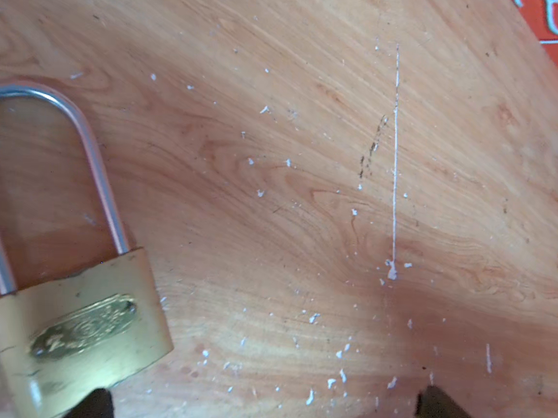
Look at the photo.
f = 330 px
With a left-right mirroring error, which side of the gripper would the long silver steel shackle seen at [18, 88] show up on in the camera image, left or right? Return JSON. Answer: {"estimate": "right"}
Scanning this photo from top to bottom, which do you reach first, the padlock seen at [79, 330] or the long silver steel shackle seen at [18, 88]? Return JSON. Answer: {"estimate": "the long silver steel shackle"}
